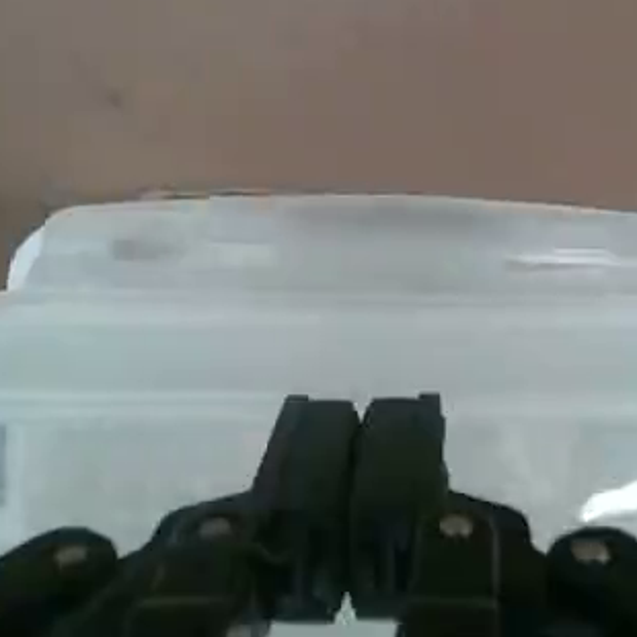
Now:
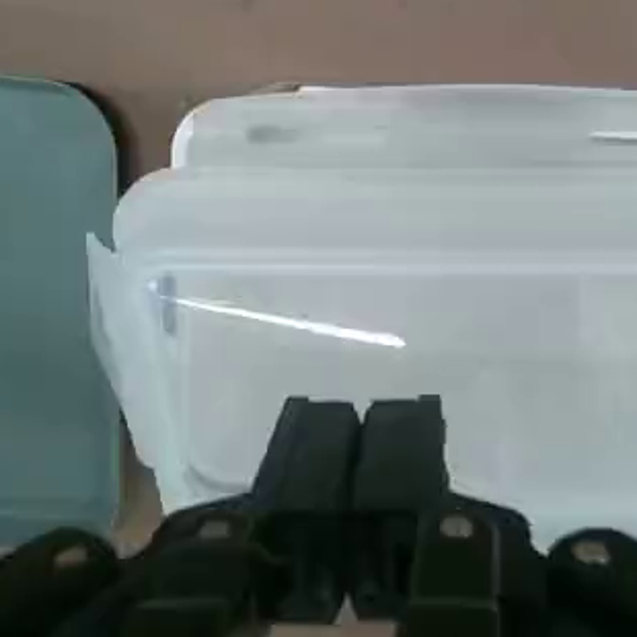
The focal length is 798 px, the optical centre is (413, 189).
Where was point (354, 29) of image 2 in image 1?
[239, 131]
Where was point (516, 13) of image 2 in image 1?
[419, 116]
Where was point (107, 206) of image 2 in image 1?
out of view
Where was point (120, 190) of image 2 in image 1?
out of view
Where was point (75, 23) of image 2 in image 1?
out of view
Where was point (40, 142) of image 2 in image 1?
out of view
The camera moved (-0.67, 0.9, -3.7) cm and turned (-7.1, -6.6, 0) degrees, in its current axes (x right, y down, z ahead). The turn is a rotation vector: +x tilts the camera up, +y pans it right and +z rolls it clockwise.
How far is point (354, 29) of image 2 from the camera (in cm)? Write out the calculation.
Same point in image 1: (239, 131)
Lens distortion: small
With the camera's turn undone = (239, 131) rotated by (7.1, 6.6, 0) degrees = (331, 32)
Disparity in x = 331 − 354 = -23 px
Pixels from centre = 331 − 413 = -82 px
Depth = (focal length × move right − pixels from centre × move ahead) / disparity = (798 × (-0.67) − (-82) × (-3.7)) / (-23) = (-534.66 − 303.4) / (-23) = -838.06 / (-23) = 36.4 cm
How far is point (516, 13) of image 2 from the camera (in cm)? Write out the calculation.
Same point in image 1: (419, 116)
Lens distortion: small
With the camera's turn undone = (419, 116) rotated by (7.1, 6.6, 0) degrees = (513, 14)
Disparity in x = 513 − 516 = -3 px, too small to triangulate
Depth by eye ≈ 36.1 cm
